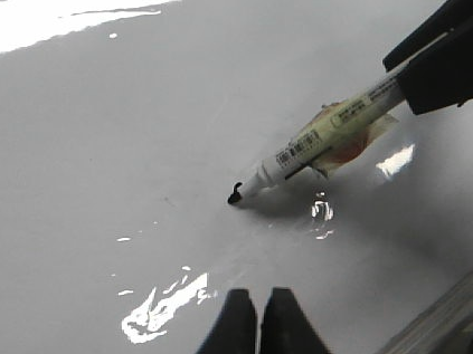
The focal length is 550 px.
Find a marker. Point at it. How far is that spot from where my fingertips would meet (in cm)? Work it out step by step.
Where the fingertips would meet: pixel (256, 328), depth ≈ 11.6 cm
Marker: pixel (341, 122), depth ≈ 25.7 cm
Ahead = object depth - fingertip depth = 25.7 - 11.6 = 14.1 cm
Right of the fingertips ≈ 3.9 cm
Down from the fingertips ≈ -5.6 cm
Total distance = √(ahead² + right² + down²) = √(14.1² + 3.9² + (-5.6)²) = 15.7 cm
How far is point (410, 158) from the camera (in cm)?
34.6
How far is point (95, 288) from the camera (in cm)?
24.2
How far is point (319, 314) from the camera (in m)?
0.286
